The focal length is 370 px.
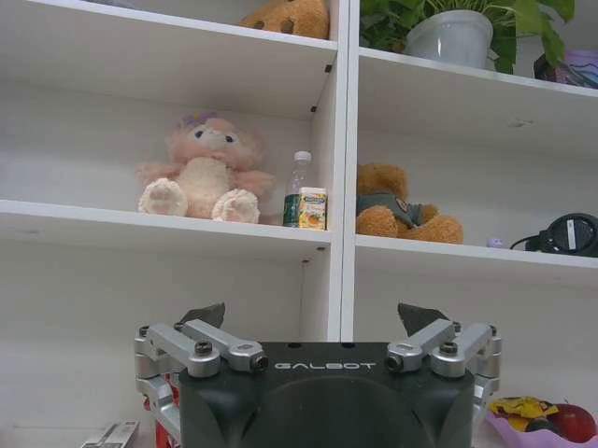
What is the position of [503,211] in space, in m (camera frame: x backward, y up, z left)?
(-0.895, 0.035, -0.515)

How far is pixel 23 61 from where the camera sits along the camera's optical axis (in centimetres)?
71.1

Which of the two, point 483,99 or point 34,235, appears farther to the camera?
point 483,99

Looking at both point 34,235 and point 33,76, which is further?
point 33,76

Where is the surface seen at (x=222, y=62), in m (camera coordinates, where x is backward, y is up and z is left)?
(-0.682, 0.306, 0.133)

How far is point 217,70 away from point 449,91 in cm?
45.9

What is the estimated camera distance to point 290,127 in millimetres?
853

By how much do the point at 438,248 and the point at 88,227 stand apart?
1.773ft

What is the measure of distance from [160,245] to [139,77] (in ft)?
1.16

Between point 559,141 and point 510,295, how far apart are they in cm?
39.7

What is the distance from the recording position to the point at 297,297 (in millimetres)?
765

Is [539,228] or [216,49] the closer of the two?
[216,49]

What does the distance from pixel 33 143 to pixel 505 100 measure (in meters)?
0.98

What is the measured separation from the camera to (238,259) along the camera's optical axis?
2.497 ft

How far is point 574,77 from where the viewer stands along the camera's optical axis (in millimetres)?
806

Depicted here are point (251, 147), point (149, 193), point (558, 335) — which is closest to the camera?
point (149, 193)

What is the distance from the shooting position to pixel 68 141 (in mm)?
768

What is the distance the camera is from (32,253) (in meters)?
0.70

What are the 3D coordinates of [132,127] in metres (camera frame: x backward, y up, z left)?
(-0.797, 0.215, 0.353)

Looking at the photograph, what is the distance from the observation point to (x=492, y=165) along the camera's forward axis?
3.018 ft

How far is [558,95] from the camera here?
0.71 metres

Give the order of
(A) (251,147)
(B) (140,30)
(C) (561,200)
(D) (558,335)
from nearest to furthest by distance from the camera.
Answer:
(B) (140,30), (A) (251,147), (D) (558,335), (C) (561,200)

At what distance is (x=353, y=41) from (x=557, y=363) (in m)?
0.82
